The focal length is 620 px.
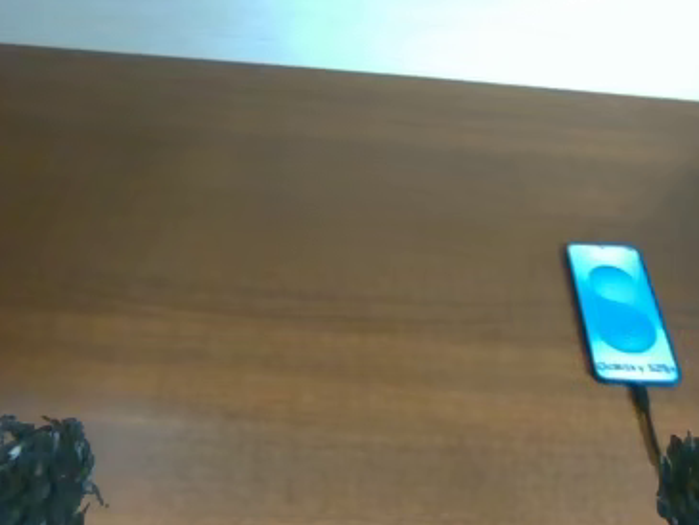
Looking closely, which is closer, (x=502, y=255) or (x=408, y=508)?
(x=408, y=508)

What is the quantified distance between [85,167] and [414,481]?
0.474 m

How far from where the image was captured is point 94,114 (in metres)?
0.740

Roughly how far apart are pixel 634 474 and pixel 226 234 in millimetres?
419

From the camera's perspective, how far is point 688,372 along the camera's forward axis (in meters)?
0.531

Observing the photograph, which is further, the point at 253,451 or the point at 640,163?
the point at 640,163

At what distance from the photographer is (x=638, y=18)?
29.07 inches

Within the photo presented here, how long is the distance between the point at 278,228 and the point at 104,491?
0.282 meters

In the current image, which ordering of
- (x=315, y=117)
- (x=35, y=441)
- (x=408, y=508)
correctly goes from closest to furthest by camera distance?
1. (x=35, y=441)
2. (x=408, y=508)
3. (x=315, y=117)

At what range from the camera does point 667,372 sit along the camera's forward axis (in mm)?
519

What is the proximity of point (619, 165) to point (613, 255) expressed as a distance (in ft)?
0.543

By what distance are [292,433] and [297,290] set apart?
0.142 metres

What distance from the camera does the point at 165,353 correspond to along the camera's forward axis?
0.529 meters

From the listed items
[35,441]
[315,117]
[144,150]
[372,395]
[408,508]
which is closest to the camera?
[35,441]

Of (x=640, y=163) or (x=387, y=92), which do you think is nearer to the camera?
(x=640, y=163)

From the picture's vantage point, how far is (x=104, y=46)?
0.826 m

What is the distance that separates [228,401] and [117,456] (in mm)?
88

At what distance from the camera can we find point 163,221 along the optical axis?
0.631 meters

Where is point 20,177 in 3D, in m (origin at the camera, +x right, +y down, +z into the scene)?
(-0.342, -0.089, 0.665)

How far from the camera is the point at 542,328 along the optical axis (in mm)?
558

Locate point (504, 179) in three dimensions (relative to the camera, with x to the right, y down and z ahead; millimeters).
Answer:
(176, -95, 695)

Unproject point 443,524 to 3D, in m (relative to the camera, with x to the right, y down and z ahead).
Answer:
(0.067, 0.186, 0.443)

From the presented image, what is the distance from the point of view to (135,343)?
0.534m
